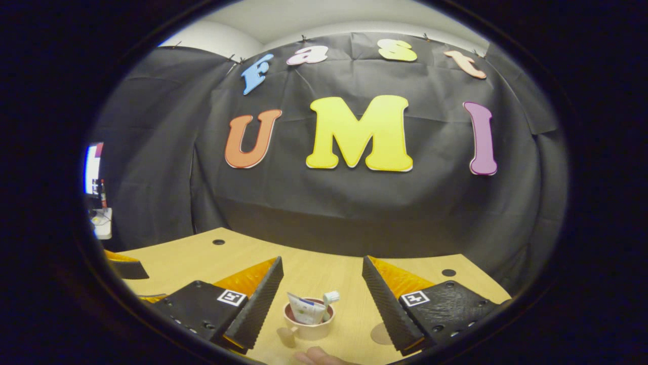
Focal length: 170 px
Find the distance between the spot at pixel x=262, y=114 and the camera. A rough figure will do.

66 cm.

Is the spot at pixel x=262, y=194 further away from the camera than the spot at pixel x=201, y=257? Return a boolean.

True

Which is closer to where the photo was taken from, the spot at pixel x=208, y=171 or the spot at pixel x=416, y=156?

The spot at pixel x=416, y=156.

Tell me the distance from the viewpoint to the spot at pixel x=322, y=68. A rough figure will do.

58 cm.

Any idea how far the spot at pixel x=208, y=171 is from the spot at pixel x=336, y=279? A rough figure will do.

86 cm.

